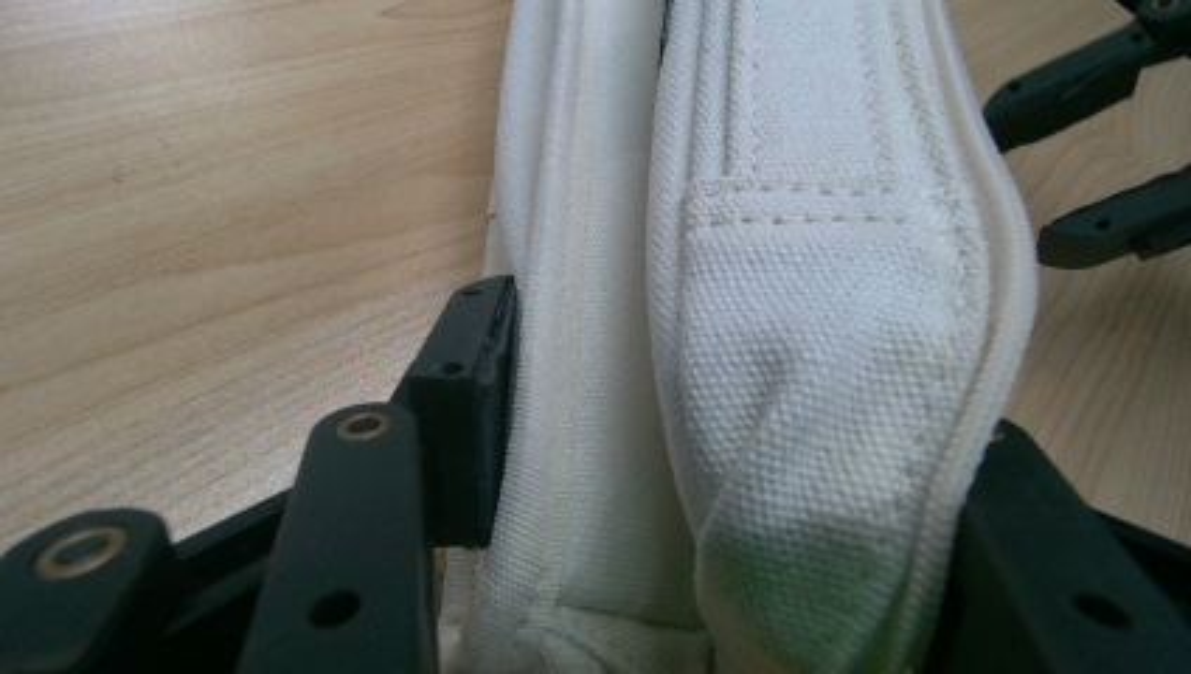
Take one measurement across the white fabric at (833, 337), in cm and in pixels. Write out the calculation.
True span ~ 4.2 cm
Edge pixels: (655, 337), (1023, 337)
Span in the image = 1023 - 655 = 368 px
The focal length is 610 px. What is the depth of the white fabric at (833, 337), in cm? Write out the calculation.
Depth = focal length * true span / span in the image = 610 * 4.2 / 368 = 7.0 cm
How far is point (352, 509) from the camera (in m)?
0.061
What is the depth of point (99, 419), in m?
0.105
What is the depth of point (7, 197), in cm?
11.8
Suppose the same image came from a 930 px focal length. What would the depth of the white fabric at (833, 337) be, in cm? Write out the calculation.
Depth = focal length * true span / span in the image = 930 * 4.2 / 368 = 10.6 cm
